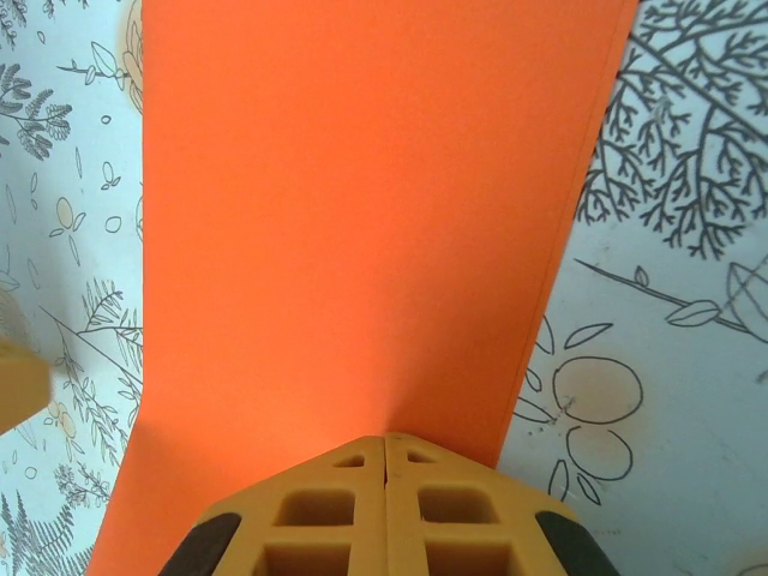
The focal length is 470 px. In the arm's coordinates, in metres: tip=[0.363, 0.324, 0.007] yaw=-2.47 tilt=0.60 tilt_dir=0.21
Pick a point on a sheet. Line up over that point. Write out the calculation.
Sheet: pixel (361, 204)
Where the gripper would land: (388, 459)
Offset right in the picture ≈ -0.004 m
Offset up in the picture ≈ 0.049 m
Picture right, in the arm's axes = (cos(yaw), sin(yaw)) = (cos(-2.47), sin(-2.47)) = (-0.783, -0.622)
Picture up, in the arm's axes = (-sin(yaw), cos(yaw)) = (0.622, -0.783)
Move = offset right * picture right + offset up * picture up = -0.004 * (-0.783, -0.622) + 0.049 * (0.622, -0.783) = (0.034, -0.036) m
Target = tip + move = (0.363, 0.324) + (0.034, -0.036) = (0.397, 0.288) m
Length of the move = sqrt(0.034^2 + (-0.036)^2) = 0.050 m
Lined up to begin with (within 0.02 m)? 0.050 >= 0.02, so no
